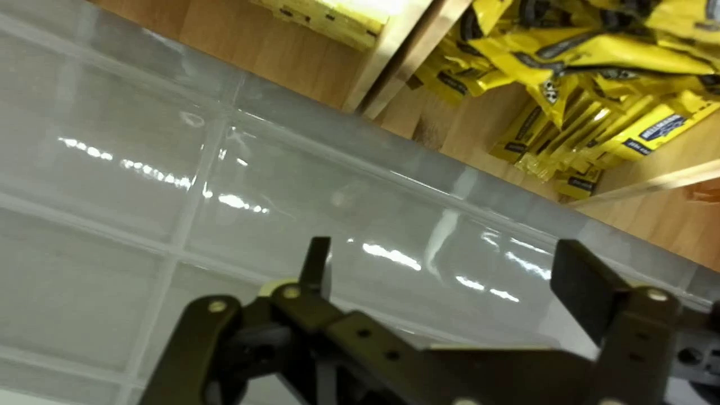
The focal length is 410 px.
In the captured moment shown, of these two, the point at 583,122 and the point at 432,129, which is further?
the point at 432,129

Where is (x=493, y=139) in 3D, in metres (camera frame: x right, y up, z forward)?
(0.089, 0.044, 0.282)

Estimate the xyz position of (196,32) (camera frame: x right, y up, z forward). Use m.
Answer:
(-0.097, 0.100, 0.240)

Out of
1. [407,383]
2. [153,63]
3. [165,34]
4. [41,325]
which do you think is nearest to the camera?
[407,383]

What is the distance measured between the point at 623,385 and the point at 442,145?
0.217 metres

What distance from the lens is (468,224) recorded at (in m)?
0.322

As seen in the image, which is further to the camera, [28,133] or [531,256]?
[531,256]

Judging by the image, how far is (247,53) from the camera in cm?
24.7

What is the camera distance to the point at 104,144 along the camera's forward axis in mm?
266

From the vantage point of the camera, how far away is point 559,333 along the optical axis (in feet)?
1.186

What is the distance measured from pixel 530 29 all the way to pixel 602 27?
23 mm

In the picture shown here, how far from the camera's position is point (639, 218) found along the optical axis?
0.320 metres

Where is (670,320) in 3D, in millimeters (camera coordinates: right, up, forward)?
(74, -28, 100)

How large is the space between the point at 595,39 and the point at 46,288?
13.53 inches

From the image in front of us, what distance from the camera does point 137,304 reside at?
11.45 inches

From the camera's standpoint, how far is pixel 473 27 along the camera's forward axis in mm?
170

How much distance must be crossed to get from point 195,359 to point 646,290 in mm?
119

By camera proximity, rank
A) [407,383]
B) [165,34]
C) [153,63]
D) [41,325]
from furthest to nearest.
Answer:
1. [41,325]
2. [153,63]
3. [165,34]
4. [407,383]

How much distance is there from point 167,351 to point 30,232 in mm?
253

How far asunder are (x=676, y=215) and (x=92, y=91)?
16.98 inches

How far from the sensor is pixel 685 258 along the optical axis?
0.361 m

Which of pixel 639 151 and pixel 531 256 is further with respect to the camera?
pixel 531 256

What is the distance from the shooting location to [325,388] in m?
0.098
